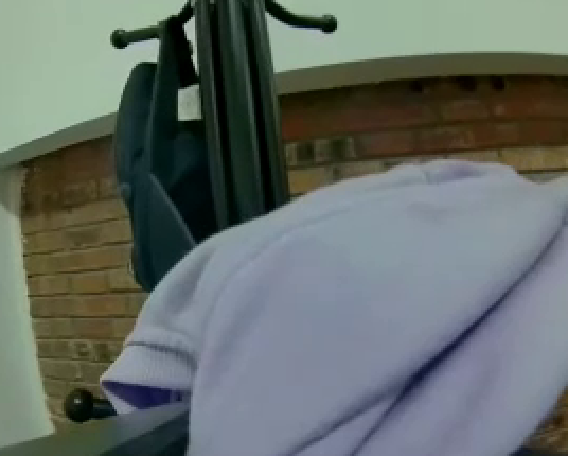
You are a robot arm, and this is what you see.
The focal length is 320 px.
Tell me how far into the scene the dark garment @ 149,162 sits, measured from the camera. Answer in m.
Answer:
Approximately 0.192 meters
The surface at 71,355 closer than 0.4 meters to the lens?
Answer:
No
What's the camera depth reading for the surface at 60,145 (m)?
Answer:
Approximately 0.627 meters
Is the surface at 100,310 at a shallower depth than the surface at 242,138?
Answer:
No
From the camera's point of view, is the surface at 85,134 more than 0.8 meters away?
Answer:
No
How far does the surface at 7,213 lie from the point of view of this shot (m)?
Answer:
Approximately 0.683 meters
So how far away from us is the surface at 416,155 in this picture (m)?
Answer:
Approximately 0.618 meters
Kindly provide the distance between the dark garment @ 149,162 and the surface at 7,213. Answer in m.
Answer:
Approximately 0.825 meters
